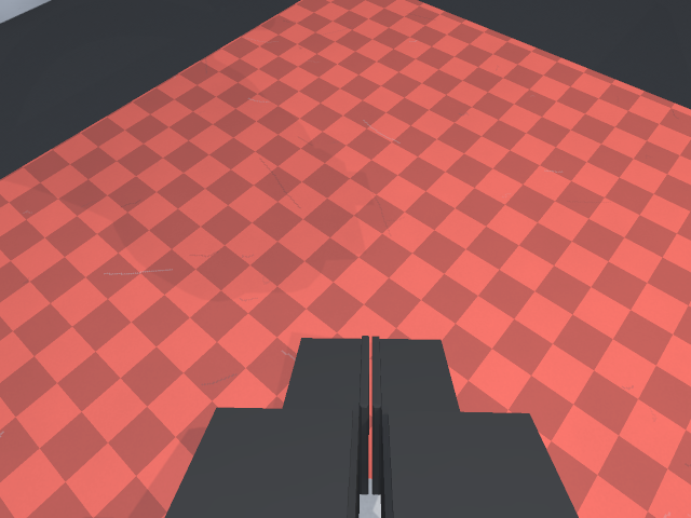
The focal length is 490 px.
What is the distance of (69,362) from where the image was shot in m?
0.170

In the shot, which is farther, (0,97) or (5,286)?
(0,97)

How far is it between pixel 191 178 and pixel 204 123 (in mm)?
37

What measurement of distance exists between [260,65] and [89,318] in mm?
161

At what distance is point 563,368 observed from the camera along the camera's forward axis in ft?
0.541

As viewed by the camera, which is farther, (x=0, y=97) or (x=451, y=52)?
(x=0, y=97)

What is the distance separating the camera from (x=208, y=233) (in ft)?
0.659

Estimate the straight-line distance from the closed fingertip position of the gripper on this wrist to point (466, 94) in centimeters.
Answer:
18.2

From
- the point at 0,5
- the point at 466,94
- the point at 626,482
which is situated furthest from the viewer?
the point at 0,5

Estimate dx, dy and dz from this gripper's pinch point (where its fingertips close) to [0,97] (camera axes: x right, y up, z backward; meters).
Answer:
(-1.130, 0.553, -1.485)

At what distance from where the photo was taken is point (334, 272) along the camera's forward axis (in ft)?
0.619

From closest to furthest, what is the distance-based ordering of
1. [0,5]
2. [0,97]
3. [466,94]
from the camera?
1. [466,94]
2. [0,97]
3. [0,5]

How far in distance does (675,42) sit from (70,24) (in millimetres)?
2177

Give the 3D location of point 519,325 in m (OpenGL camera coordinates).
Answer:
(0.062, -0.024, -0.174)

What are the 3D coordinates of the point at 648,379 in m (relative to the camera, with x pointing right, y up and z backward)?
(0.100, -0.040, -0.162)

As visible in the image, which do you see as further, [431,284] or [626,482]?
[431,284]

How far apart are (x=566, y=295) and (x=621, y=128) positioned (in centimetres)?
10.2

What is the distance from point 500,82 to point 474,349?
0.152m

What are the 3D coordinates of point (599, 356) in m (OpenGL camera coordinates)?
(0.087, -0.033, -0.167)

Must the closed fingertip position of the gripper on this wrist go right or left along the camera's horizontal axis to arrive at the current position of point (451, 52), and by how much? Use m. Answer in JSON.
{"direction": "right", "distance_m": 0.052}

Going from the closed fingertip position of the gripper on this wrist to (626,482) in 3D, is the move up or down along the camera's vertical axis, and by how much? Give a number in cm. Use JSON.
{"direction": "down", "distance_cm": 3.9}

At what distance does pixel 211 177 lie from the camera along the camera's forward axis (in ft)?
0.718

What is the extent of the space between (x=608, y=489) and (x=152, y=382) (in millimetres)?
146

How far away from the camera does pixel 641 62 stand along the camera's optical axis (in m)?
1.632

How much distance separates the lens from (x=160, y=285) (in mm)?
187

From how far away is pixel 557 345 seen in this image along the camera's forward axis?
0.170 m

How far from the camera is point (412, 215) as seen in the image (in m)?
0.204
